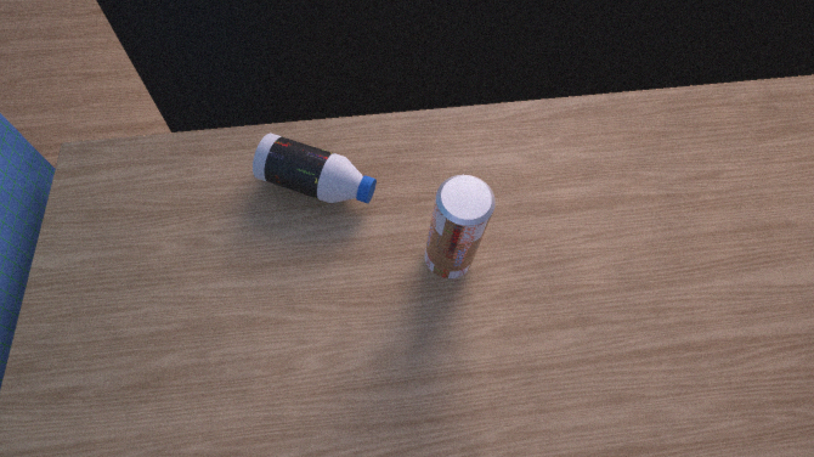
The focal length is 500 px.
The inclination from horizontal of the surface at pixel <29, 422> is 0°.
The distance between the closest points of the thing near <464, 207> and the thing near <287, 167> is 8 cm.
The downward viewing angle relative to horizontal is 63°.
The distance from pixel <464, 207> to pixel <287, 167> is 22 cm.
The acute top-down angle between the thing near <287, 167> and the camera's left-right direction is 19°.
